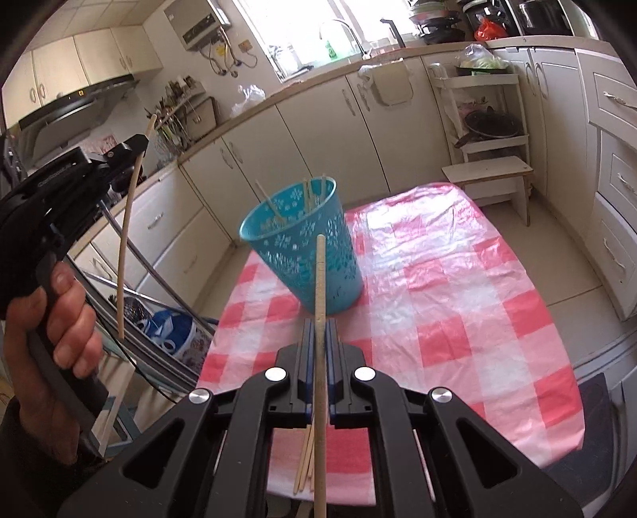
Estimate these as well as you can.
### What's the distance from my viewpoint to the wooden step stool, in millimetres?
~725 mm

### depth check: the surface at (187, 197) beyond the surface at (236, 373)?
yes

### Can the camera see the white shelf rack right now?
yes

